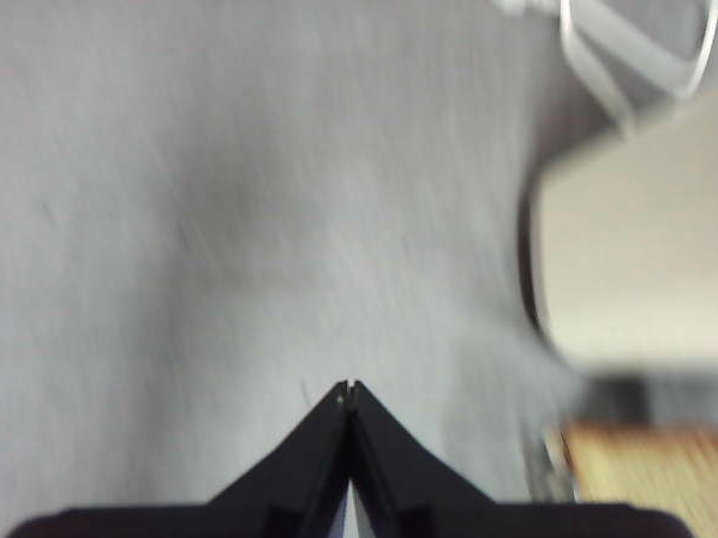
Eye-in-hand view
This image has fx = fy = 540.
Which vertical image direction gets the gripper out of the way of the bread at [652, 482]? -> up
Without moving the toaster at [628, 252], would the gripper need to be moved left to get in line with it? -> no
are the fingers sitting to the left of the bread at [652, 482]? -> yes
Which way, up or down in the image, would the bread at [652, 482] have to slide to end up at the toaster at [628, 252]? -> up
